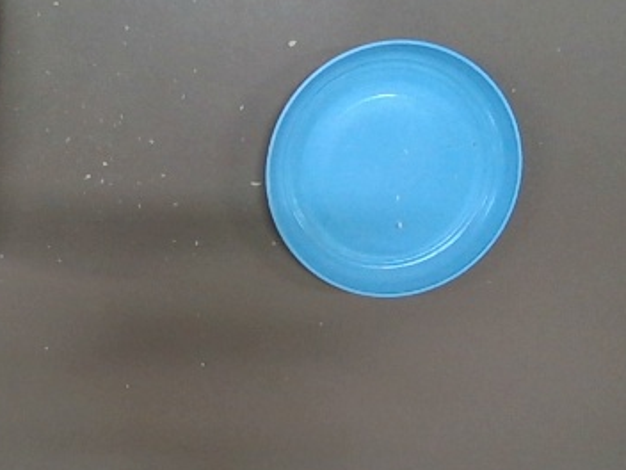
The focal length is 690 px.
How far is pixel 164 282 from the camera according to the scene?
22.10 inches

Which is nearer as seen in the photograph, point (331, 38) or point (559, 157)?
point (331, 38)

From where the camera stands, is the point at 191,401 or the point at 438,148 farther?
the point at 191,401

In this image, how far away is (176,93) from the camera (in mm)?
527

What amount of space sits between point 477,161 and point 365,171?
88 mm

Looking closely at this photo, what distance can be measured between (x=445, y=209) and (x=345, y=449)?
0.232m

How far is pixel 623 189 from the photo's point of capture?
0.590 meters

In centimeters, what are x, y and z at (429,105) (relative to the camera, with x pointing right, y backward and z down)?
(8.9, -54.4, -9.9)

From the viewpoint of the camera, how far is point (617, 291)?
61.2cm

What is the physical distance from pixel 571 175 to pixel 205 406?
14.29 inches

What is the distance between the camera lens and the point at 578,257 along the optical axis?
1.969 ft

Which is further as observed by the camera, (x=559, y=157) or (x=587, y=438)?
(x=587, y=438)

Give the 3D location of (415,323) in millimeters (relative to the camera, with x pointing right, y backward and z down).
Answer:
(86, -596, 76)

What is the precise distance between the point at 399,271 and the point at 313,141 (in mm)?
127

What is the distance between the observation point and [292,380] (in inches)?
23.45

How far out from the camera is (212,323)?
1.887 ft

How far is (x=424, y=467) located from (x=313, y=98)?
1.136ft

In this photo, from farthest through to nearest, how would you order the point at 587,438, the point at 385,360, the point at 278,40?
1. the point at 587,438
2. the point at 385,360
3. the point at 278,40

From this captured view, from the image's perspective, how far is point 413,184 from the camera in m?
0.559

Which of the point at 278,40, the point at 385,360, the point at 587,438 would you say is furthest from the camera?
the point at 587,438

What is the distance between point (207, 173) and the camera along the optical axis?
544mm

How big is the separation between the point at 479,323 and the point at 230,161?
0.833 ft

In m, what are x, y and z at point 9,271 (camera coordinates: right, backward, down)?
(-0.248, -0.543, 0.030)
